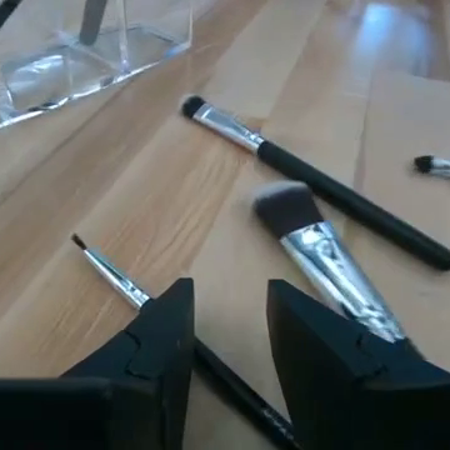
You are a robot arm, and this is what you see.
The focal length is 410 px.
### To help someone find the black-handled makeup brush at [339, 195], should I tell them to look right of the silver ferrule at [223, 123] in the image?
yes

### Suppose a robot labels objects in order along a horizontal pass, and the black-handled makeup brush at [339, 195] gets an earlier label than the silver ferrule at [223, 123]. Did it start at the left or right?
right

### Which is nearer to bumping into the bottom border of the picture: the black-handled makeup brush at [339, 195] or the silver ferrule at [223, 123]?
the black-handled makeup brush

